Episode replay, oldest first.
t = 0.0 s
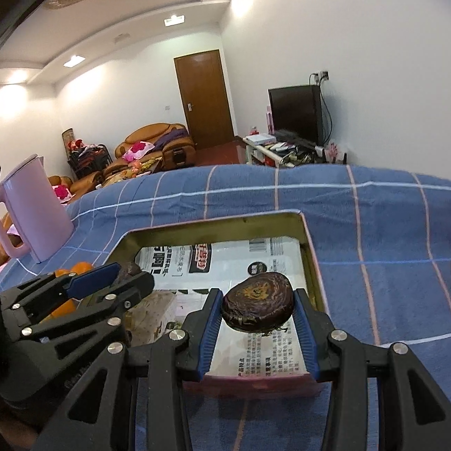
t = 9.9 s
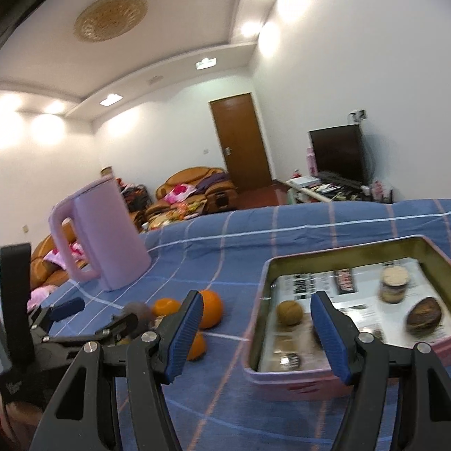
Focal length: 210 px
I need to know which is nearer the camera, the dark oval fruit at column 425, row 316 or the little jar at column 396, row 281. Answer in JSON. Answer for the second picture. {"estimate": "dark oval fruit"}
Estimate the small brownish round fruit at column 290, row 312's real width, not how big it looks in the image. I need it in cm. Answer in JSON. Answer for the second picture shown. {"estimate_cm": 2.7}
